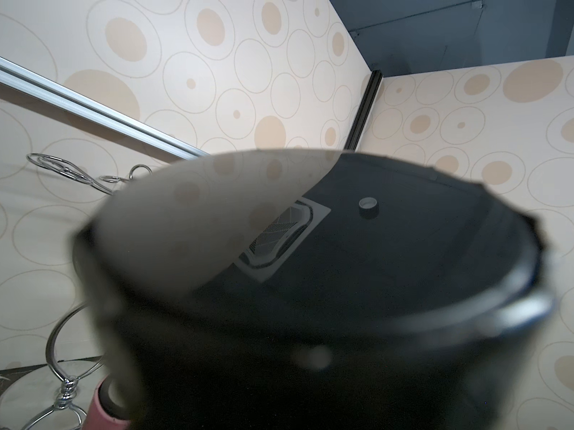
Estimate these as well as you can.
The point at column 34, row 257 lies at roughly 42.3 centimeters from the camera.
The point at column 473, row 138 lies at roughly 60.0 centimeters from the camera.
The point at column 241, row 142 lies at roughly 59.9 centimeters from the camera.
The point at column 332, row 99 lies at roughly 75.2 centimeters from the camera.
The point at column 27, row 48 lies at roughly 35.4 centimeters from the camera.
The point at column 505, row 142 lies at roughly 55.1 centimeters from the camera.
